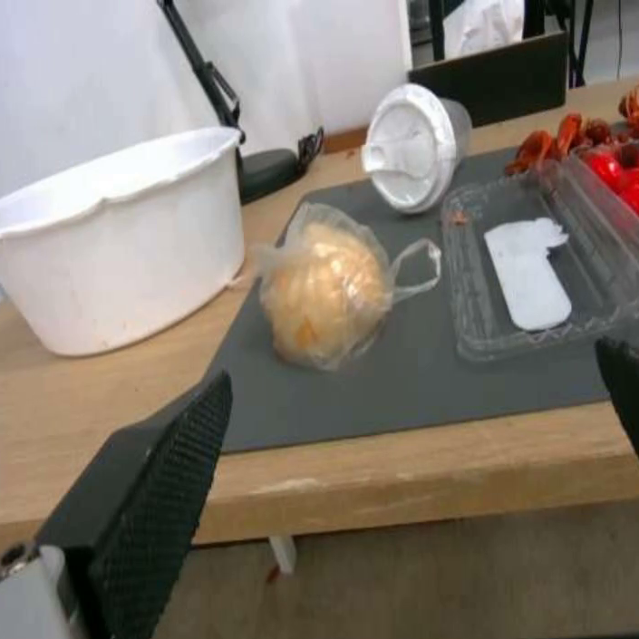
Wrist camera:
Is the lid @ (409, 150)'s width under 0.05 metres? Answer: No
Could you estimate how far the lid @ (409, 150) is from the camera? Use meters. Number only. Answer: 0.411
